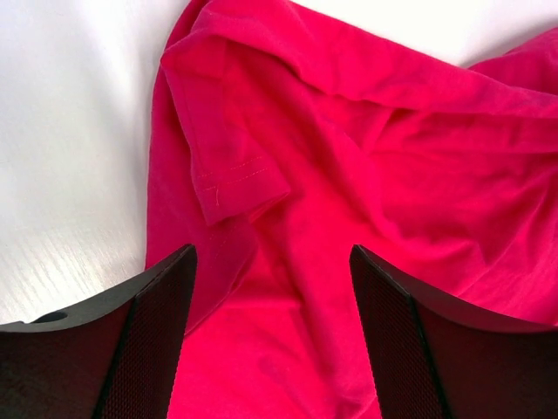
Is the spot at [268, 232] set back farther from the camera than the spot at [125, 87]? Yes.
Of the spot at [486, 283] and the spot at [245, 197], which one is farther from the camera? The spot at [486, 283].
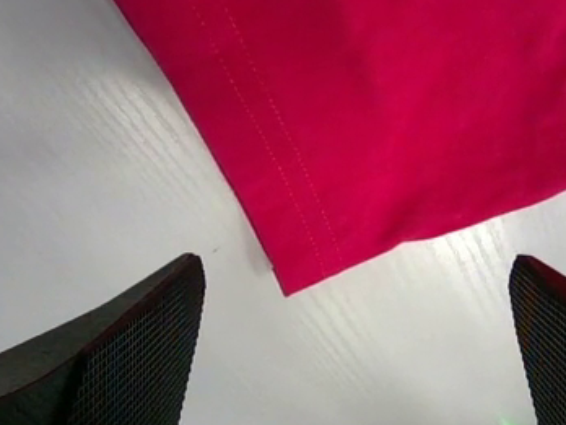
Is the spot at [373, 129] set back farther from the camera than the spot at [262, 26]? Yes.
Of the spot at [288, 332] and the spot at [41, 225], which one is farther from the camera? The spot at [288, 332].
